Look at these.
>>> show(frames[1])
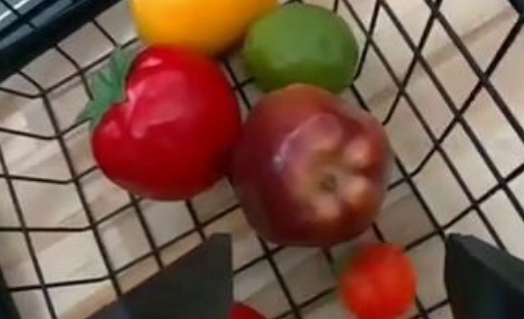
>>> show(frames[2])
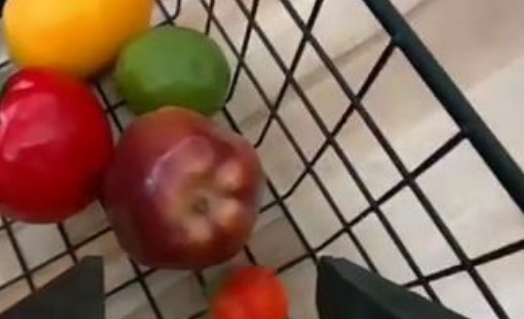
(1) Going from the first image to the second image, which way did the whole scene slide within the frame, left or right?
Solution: Left
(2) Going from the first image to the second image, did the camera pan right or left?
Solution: Right
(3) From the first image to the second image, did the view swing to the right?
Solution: Yes
